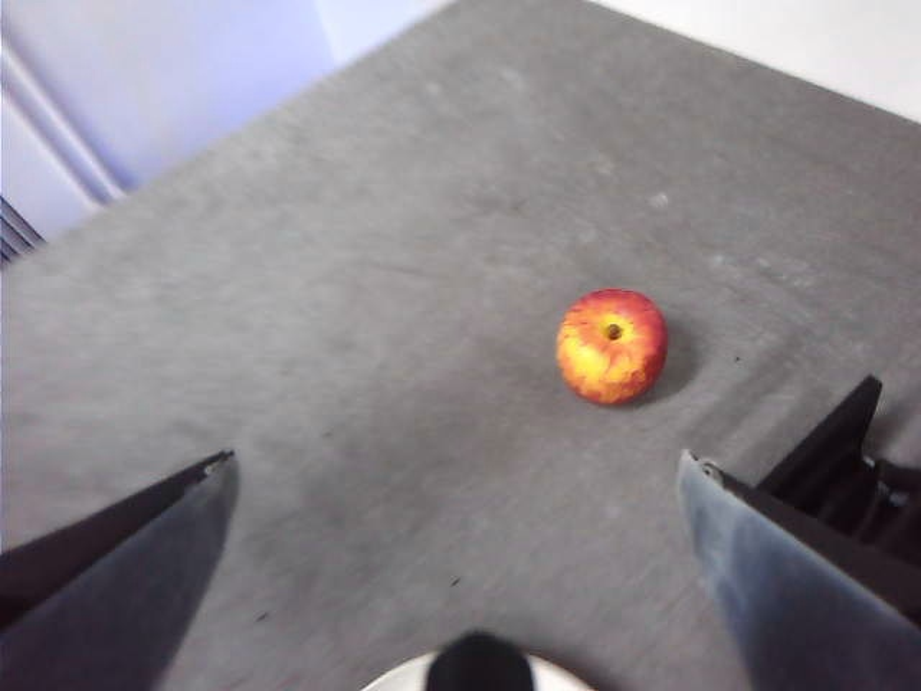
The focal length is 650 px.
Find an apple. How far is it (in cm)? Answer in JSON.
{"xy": [612, 339], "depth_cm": 39.6}
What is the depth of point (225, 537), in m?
0.12
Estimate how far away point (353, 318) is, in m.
0.52
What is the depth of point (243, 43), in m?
1.27
